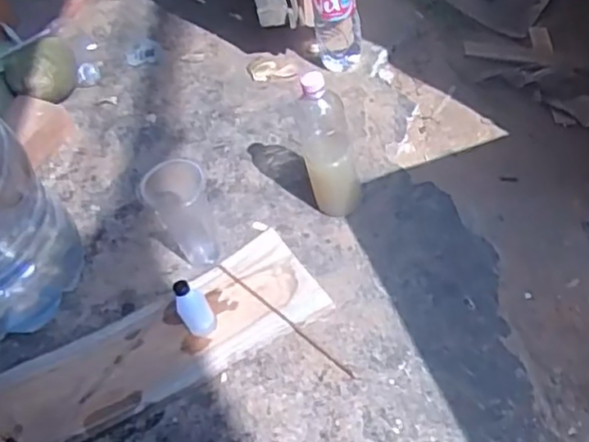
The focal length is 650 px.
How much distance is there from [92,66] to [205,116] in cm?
30.1

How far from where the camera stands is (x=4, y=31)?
1521 mm

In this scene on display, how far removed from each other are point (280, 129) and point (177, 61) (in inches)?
13.35

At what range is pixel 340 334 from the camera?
92.7 cm

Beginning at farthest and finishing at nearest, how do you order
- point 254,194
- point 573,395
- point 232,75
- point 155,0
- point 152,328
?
point 155,0 > point 232,75 > point 254,194 > point 152,328 > point 573,395

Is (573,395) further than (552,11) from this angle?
No

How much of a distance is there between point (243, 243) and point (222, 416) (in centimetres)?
28.2

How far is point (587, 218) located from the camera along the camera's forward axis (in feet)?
3.488

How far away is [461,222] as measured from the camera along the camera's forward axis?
1023 mm

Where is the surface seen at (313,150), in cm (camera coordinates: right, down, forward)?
(2.9, -10.5, 97.2)

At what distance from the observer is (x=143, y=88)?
1.377m

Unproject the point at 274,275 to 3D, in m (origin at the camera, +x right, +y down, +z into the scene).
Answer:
(-0.028, 0.082, 1.005)

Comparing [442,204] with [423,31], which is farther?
[423,31]

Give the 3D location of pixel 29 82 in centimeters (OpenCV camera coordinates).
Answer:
(-50.5, -26.7, 131.2)

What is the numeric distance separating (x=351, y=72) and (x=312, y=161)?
38.0 centimetres

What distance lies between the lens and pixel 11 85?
131.9 cm

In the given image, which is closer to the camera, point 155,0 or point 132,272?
point 132,272

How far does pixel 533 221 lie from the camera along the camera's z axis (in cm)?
106.6

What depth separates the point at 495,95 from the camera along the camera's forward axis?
1264mm

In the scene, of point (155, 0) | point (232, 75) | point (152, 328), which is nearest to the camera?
point (152, 328)

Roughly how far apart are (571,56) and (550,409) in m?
0.758

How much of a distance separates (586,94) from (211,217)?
2.475 ft

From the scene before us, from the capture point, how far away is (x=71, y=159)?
1.268 metres
